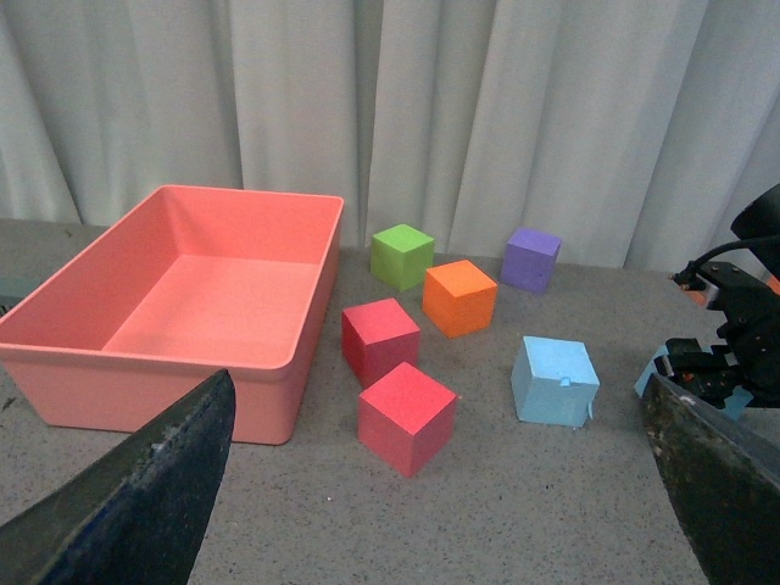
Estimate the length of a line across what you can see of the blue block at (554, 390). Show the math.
True span ≈ 8.0 cm
Endpoints: (550, 424), (560, 340)
Span in pixels = √((560 - 550)² + (424 - 340)²) = 85 px
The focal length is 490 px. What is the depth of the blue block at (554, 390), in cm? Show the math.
Depth = focal length · true span / span in pixels = 490 · 8.0 / 85 = 46.1 cm
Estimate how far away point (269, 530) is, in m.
0.356
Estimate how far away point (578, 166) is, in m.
0.650
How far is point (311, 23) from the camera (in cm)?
57.6
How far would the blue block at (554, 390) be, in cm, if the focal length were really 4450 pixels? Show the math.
Depth = focal length · true span / span in pixels = 4450 · 8.0 / 85 = 418.8 cm
